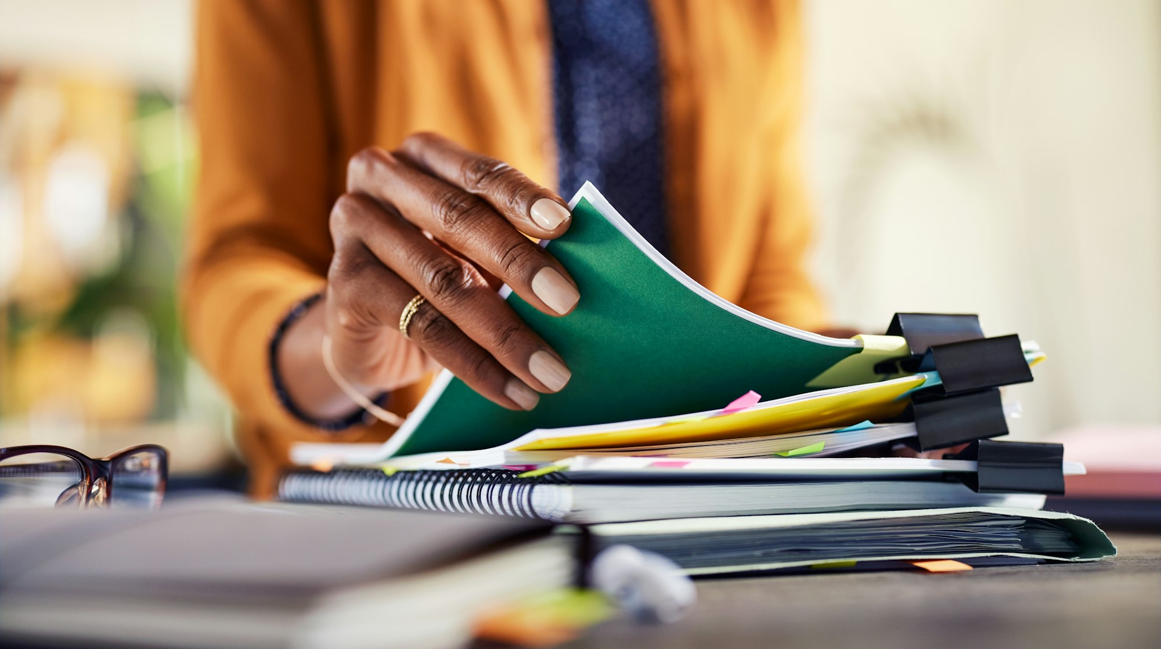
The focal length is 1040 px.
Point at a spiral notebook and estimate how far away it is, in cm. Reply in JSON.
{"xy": [627, 493], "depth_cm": 32.2}
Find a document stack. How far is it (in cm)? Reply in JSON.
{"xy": [732, 433], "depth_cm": 36.2}
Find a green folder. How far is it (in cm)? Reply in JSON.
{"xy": [631, 346], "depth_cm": 37.4}
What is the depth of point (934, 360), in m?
0.361
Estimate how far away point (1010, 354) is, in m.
0.366
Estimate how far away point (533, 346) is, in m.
0.392
